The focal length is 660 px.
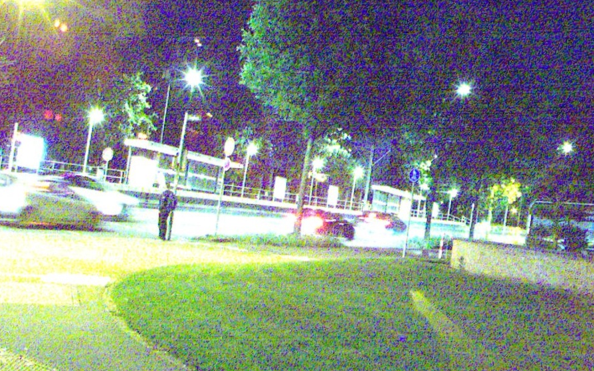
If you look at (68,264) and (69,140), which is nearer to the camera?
(68,264)

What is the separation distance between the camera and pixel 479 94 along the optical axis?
36.1m

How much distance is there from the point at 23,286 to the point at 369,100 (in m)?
17.1

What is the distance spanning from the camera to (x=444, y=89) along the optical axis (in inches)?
1445

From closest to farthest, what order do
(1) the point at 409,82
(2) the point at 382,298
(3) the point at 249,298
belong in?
(2) the point at 382,298, (3) the point at 249,298, (1) the point at 409,82

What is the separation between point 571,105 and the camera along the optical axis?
61.5 m

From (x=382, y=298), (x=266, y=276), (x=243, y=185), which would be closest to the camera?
(x=382, y=298)

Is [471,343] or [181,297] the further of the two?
[181,297]

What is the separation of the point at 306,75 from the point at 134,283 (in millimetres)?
14957

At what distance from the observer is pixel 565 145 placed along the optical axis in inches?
2309

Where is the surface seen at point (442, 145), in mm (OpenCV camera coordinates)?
(8297, -2203, 37646)

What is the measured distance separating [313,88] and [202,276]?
1485 cm

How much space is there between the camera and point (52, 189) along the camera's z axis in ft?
73.9

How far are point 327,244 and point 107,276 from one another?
15228 millimetres

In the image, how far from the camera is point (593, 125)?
71.9 m

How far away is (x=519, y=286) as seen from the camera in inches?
285

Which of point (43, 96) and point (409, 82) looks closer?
point (409, 82)

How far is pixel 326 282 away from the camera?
7951mm

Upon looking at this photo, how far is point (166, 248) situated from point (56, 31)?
64983 mm

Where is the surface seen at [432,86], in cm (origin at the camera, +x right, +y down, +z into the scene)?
(787, -551, 3840)

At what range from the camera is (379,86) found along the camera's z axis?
78.3 ft

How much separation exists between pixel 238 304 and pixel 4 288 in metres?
3.07

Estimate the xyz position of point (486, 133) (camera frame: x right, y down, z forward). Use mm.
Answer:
(9993, -2603, 34892)
